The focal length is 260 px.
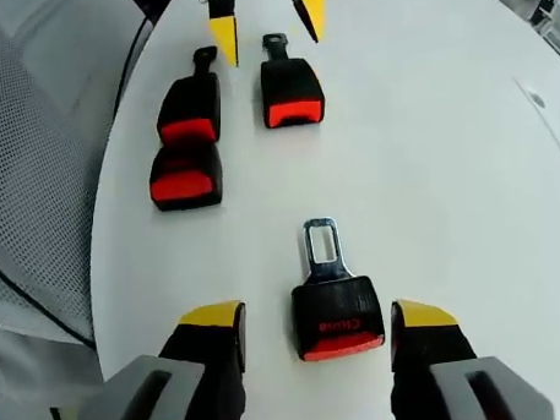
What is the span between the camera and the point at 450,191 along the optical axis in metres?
0.199

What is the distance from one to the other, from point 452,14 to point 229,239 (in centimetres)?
64.2

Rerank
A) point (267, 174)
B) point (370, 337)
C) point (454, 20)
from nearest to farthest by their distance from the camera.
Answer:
point (370, 337), point (267, 174), point (454, 20)

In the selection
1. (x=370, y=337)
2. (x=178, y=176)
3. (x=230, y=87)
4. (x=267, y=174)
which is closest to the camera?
(x=370, y=337)

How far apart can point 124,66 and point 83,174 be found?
0.175 m

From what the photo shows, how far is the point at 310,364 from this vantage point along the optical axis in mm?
148

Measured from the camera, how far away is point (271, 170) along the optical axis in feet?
0.680

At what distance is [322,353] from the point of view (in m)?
0.130

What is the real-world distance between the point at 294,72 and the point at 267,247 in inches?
6.03

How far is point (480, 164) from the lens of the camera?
0.698 feet

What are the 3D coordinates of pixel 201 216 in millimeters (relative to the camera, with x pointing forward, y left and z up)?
(192, 60, -5)

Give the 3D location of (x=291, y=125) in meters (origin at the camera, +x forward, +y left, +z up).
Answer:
(0.214, -0.009, 0.072)

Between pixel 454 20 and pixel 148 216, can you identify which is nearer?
pixel 148 216

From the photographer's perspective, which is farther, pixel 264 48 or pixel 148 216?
pixel 264 48

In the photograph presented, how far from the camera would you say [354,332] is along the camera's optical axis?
5.18 inches

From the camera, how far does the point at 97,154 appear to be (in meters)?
0.228

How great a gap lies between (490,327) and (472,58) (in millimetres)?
423

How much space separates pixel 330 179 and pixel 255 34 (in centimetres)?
24.4

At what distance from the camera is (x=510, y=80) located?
0.929 ft

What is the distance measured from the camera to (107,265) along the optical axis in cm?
17.5

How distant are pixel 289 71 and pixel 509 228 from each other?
26.3 centimetres

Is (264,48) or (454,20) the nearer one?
(264,48)

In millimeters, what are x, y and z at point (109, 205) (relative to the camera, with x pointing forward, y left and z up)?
(197, 153, 2)
